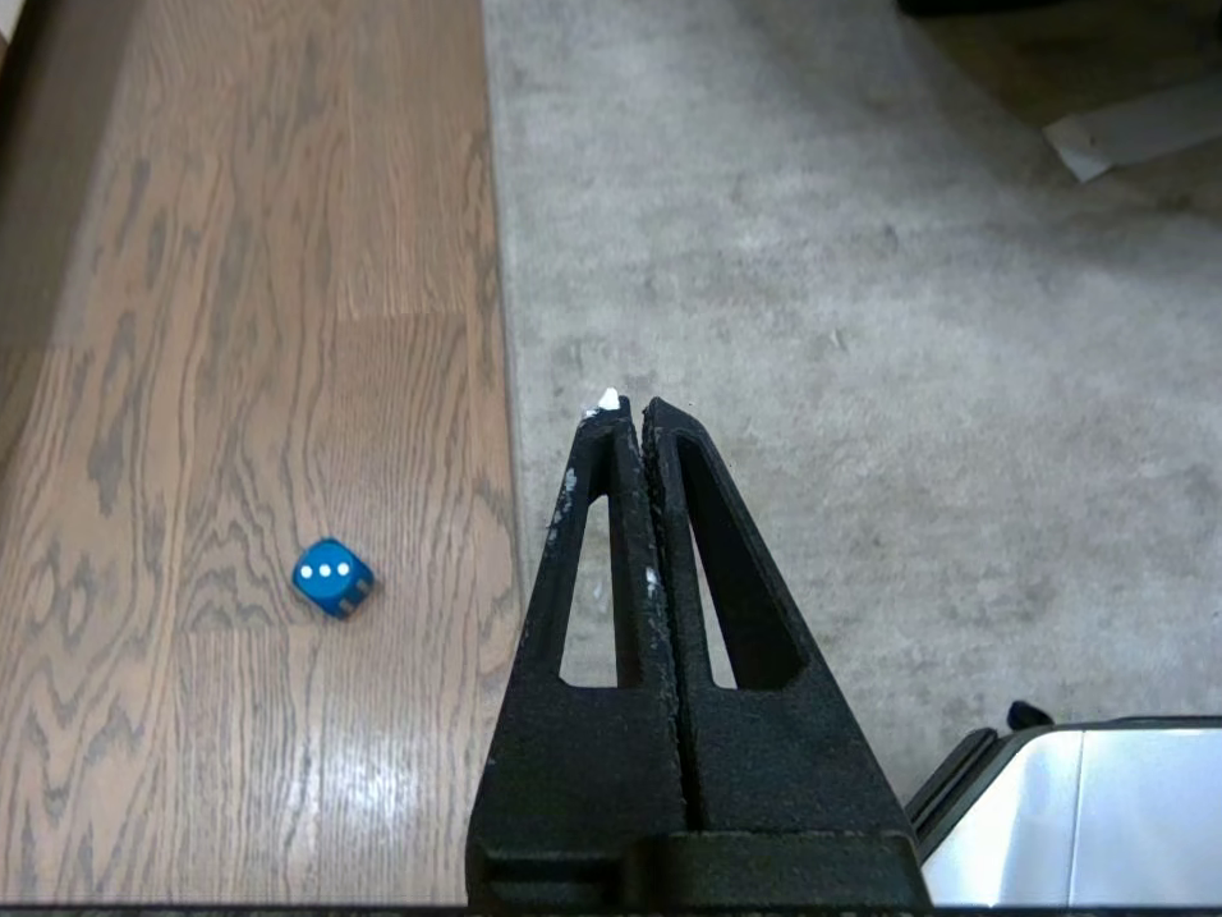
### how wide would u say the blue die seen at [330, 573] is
0.059 metres.

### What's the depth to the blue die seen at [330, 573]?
0.656 metres.

